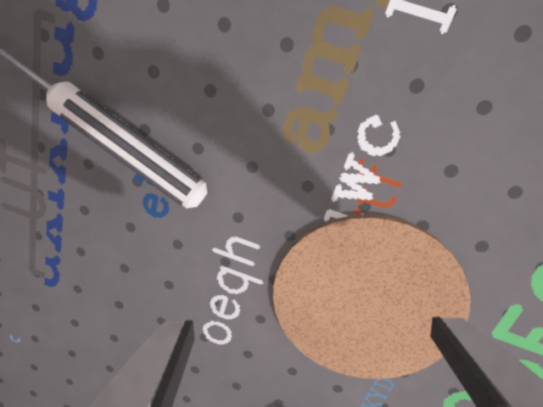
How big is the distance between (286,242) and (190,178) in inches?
2.00

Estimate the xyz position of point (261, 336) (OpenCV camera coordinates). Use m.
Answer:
(-0.005, 0.068, 0.187)

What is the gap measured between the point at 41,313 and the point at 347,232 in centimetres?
18.3

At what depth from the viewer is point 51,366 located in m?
0.23

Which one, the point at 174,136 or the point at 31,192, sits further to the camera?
the point at 31,192

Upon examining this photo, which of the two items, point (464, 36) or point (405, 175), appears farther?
point (405, 175)

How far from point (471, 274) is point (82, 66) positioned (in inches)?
7.32

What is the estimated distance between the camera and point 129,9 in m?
0.14

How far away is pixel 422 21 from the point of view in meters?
0.12

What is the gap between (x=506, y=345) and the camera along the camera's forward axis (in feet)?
0.53

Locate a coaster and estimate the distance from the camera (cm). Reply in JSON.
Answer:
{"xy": [368, 295], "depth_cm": 16.2}

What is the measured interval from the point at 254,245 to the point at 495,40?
120 mm

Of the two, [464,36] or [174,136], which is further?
[174,136]

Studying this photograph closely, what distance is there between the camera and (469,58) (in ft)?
0.41

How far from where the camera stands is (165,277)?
0.18 meters

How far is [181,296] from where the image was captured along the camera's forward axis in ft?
0.61

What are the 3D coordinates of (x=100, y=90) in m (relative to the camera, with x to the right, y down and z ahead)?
(-0.073, -0.049, 0.156)

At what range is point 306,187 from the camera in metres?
0.15

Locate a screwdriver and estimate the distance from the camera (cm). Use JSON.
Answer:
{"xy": [119, 139], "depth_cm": 14.7}
